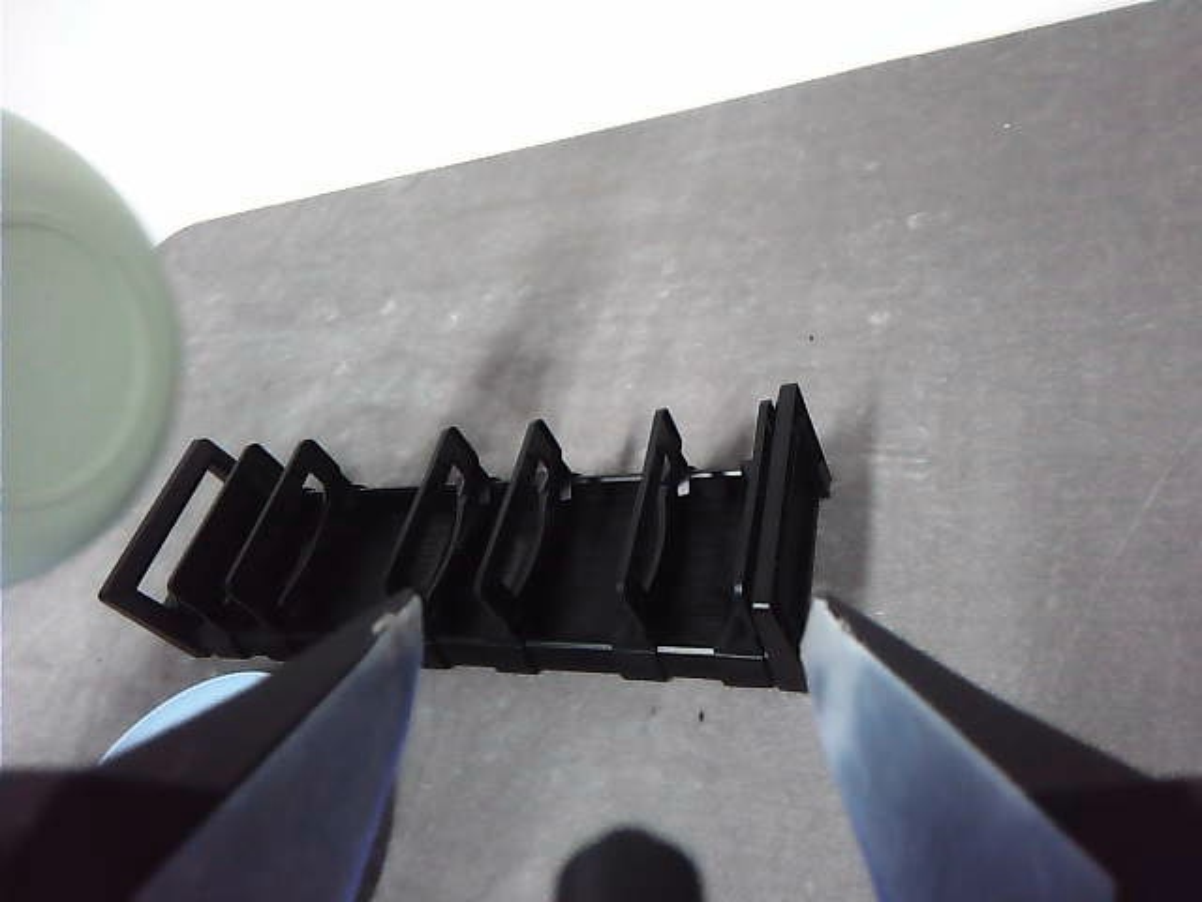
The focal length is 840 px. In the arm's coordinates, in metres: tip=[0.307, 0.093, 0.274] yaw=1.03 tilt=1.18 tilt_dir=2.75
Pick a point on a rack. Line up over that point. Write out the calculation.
Rack: pixel (566, 566)
Going straight down, the gripper lands: below the picture
Gap right in the picture ≈ -0.109 m
Gap up in the picture ≈ 0.201 m
Picture right, in the arm's axes = (cos(yaw), sin(yaw)) = (cos(1.03), sin(1.03)) = (0.515, 0.857)
Picture up, in the arm's axes = (-sin(yaw), cos(yaw)) = (-0.857, 0.515)
Move = gap right · picture right + gap up · picture up = -0.109 · (0.515, 0.857) + 0.201 · (-0.857, 0.515) = (-0.228, 0.010) m
Target = tip + move = (0.307, 0.093) + (-0.228, 0.010) = (0.079, 0.103) m
Length of the move = √((-0.228)² + 0.010²) = 0.228 m
Lined up to begin with (within 0.02 m)? 0.228 ≥ 0.02, so no
